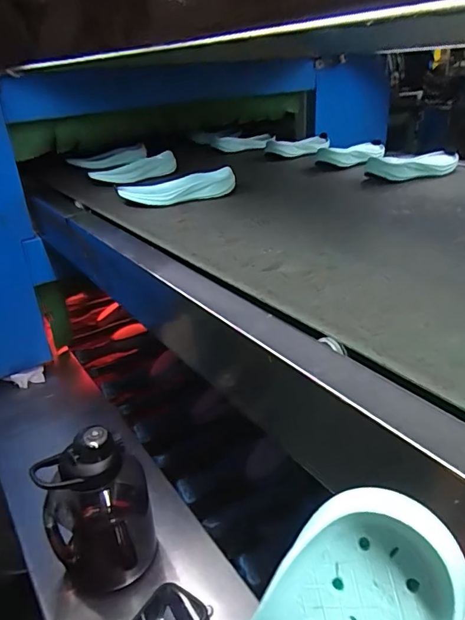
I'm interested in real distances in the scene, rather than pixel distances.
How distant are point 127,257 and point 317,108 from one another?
0.946 meters

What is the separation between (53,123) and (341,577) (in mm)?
1046

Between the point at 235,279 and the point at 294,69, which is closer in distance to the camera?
the point at 235,279

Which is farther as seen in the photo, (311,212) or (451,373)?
(311,212)

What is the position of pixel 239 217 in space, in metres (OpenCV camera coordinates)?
(0.012, -0.146, 0.747)

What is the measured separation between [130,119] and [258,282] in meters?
0.720

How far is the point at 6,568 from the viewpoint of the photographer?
4.132ft

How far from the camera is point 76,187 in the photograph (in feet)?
3.543

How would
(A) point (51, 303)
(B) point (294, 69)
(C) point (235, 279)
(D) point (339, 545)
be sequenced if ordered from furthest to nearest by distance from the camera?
(A) point (51, 303) → (B) point (294, 69) → (C) point (235, 279) → (D) point (339, 545)

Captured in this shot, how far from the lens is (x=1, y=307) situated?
3.654 feet

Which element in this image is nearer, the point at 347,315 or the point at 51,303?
the point at 347,315

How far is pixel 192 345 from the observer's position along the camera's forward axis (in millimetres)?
652

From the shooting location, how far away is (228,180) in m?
0.862

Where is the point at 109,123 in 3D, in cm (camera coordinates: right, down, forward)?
(-27.5, -41.6, 105.5)

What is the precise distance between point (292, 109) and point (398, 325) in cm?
106.0

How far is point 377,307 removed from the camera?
0.438m

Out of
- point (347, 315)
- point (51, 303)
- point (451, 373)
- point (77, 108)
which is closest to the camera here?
point (451, 373)

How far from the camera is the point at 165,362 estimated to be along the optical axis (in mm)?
1180

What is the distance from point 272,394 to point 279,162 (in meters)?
0.706

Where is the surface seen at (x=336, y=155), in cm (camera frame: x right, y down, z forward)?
(22.5, -33.6, 102.8)

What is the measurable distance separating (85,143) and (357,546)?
1108 millimetres

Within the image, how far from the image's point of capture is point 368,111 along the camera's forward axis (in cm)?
141.8

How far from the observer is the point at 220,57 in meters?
1.010
